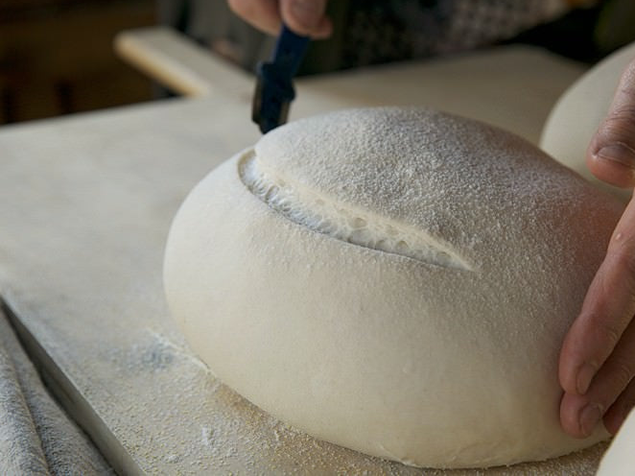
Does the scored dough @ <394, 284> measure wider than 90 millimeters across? Yes
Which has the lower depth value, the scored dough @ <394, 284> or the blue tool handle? When the scored dough @ <394, 284> and the blue tool handle are compared by distance to the camera, the closer is the scored dough.
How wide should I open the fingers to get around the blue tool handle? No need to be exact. The blue tool handle has a width of 24 millimeters.
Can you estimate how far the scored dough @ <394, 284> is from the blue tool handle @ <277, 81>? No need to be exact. From the blue tool handle @ <277, 81> to the scored dough @ <394, 284> it is 242 millimeters.
